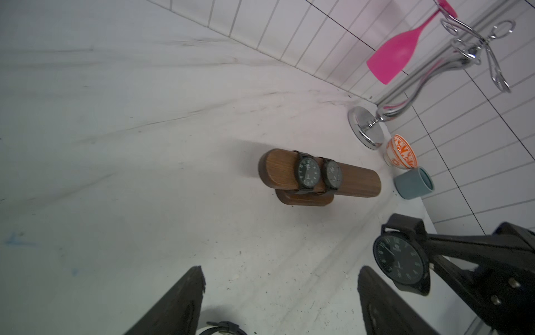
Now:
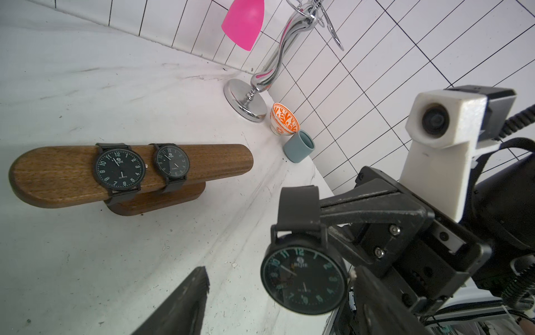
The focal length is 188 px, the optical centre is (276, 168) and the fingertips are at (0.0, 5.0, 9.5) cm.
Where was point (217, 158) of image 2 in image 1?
[357, 178]
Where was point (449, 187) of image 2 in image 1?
out of view
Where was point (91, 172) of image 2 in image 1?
[293, 170]
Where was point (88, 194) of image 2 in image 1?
[290, 184]
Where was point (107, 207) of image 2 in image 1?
[274, 193]
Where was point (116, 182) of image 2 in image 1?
[304, 180]
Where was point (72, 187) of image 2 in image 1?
[285, 177]
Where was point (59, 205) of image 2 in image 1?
[275, 187]
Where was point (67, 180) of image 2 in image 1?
[283, 172]
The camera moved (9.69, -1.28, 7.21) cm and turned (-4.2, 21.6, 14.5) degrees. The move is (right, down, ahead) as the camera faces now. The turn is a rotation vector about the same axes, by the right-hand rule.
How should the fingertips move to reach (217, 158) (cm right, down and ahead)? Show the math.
In image 1: (357, 178)
Lens distortion: small
With the camera's turn undone = (357, 178) rotated by (4.2, -21.6, -14.5) degrees = (281, 154)
Disparity in x = 281 - 217 = 64 px
Pixels from centre = 281 - 276 = 5 px
Depth = (focal length * move right - pixels from centre * move ahead) / disparity = (188 * 9.69 - 5 * 7.21) / 64 = (1821.72 - 36.05) / 64 = 1785.67 / 64 = 27.9 cm
Right of the camera = (x - centre x) * depth / focal length = (217 - 276) * 27.9 / 188 = -8.8 cm
Down from the camera = (y - centre y) * depth / focal length = (158 - 168) * 27.9 / 188 = -1.5 cm
Offset = (right, down, depth) - fingertips = (-8.8, -1.5, 27.9) - (0.0, 5.0, 9.5) = (-8.8, -6.5, 18.4) cm
Between the fingers? no
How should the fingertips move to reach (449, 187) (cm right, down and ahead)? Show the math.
In image 1: out of view, so can't triangulate
Depth by eye ≈ 13.0 cm
Right of the camera = (x - centre x) * depth / focal length = (449 - 276) * 13.0 / 188 = 12.0 cm
Down from the camera = (y - centre y) * depth / focal length = (187 - 168) * 13.0 / 188 = 1.3 cm
Offset = (right, down, depth) - fingertips = (12.0, 1.3, 13.0) - (0.0, 5.0, 9.5) = (12.0, -3.7, 3.5) cm
Between the fingers? no
